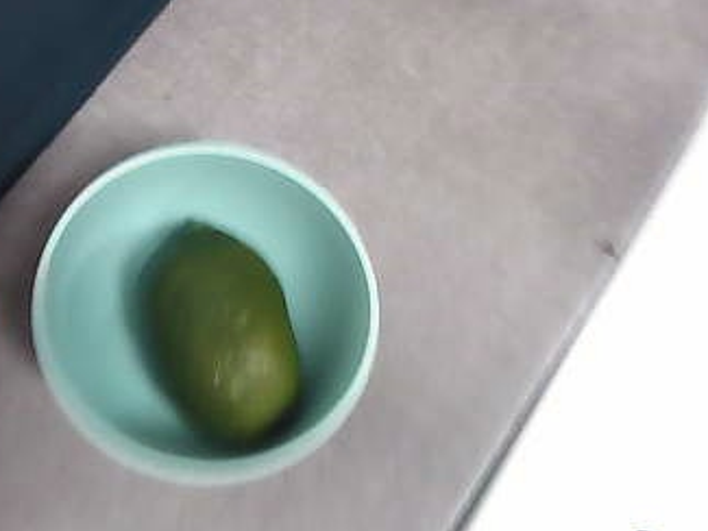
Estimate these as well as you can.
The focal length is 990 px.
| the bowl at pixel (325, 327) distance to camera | 368 millimetres |
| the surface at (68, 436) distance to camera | 371 millimetres |
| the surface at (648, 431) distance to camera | 417 millimetres |
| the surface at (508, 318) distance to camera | 418 millimetres |
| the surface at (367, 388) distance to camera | 400 millimetres |
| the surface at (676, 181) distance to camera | 449 millimetres |
